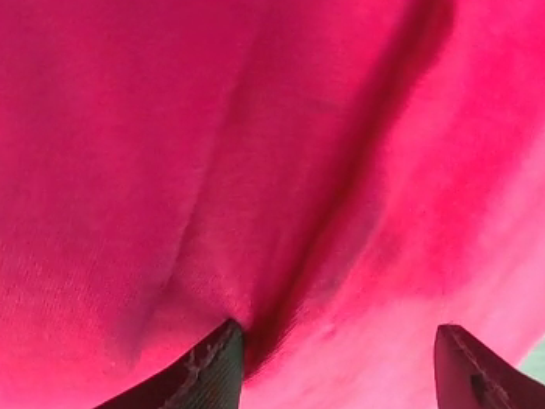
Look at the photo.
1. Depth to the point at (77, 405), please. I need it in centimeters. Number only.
15.1
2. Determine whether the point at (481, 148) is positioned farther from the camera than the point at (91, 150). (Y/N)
Y.
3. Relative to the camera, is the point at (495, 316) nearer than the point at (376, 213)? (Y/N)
N.
